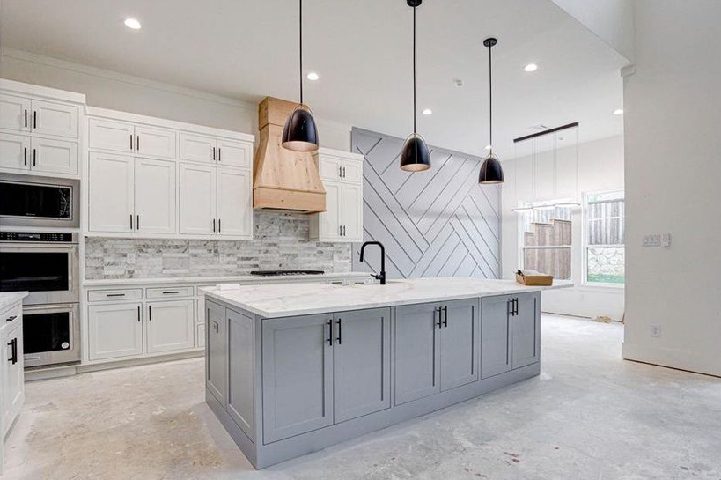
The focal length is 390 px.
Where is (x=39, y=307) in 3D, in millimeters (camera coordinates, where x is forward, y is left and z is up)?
(3514, 2842, -598)

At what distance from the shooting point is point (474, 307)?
306 cm

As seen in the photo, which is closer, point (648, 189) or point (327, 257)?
point (648, 189)

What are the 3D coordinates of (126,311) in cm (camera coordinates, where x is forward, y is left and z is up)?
(390, 230, -70)

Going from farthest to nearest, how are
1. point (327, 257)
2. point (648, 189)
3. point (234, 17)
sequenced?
point (327, 257) → point (648, 189) → point (234, 17)

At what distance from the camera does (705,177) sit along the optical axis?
12.2 feet

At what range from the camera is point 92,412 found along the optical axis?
2.87 metres

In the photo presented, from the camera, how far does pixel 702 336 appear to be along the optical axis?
375cm

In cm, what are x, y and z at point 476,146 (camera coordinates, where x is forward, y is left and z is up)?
(722, -216, 173)

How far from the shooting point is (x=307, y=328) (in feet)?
7.33

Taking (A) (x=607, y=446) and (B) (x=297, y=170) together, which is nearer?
(A) (x=607, y=446)

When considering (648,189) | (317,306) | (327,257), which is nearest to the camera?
(317,306)

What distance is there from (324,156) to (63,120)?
2.84 metres

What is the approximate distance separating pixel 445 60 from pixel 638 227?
270 centimetres

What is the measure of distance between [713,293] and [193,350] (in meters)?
5.21

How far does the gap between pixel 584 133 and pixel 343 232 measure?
14.1 ft

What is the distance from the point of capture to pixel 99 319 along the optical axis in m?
3.78

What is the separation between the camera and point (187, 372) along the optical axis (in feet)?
12.5

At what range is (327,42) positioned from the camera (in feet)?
11.8

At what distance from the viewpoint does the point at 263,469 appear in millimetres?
2094

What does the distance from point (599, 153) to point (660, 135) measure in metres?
2.77

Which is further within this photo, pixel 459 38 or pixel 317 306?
pixel 459 38

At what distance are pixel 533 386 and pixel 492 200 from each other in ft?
17.7
